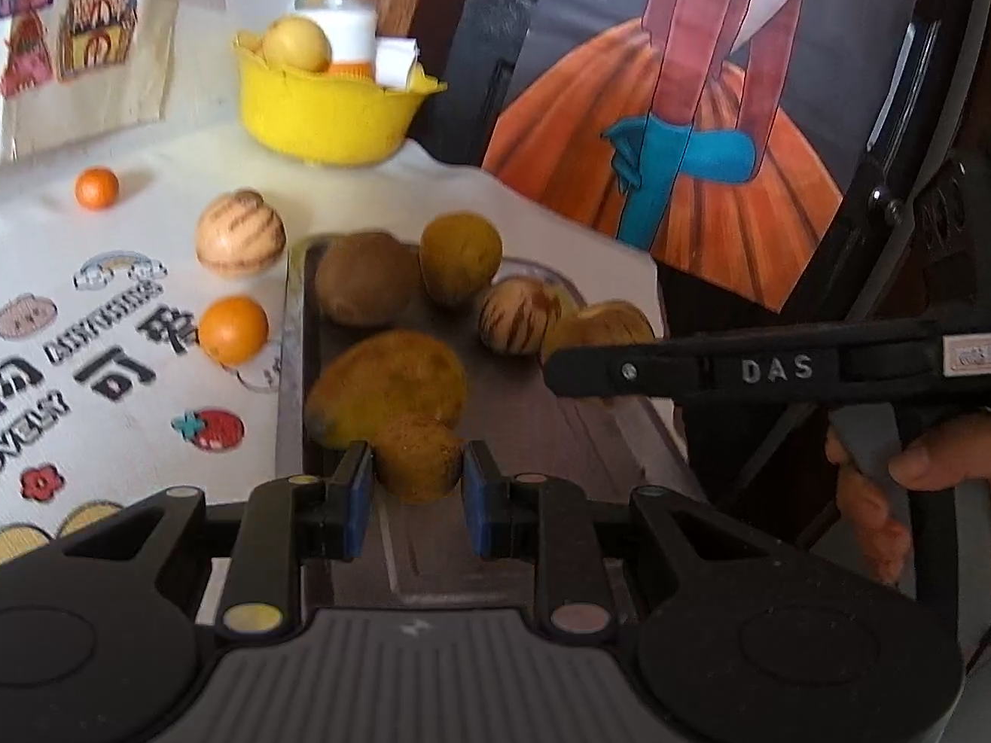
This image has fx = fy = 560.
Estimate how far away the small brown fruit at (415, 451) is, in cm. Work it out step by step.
True size: about 2.4 cm
Opposite edges: (415, 414), (415, 504)
Size in pixels = 504 - 414 = 90 px
Distance = focal length * true size / size in pixels = 560 * 2.4 / 90 = 14.9 cm
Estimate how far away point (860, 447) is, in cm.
14.8
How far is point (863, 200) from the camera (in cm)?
70.9
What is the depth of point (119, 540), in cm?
7.7
